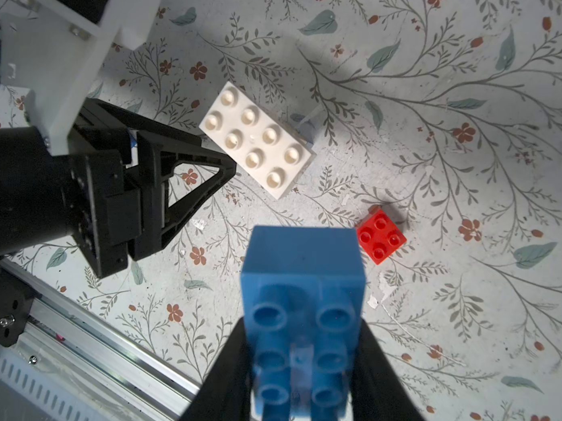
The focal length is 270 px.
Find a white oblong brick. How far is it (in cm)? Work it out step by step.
Position in the image: (257, 138)
Opposite edges: (214, 100), (298, 177)
Span in the image = √((298 − 214)² + (177 − 100)²) = 114 px
Real span ≈ 6.4 cm
Depth = focal length × real span / span in the image = 270 × 6.4 / 114 = 15.2 cm
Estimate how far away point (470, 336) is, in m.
0.232
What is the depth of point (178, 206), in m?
0.191
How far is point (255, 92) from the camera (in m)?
0.252
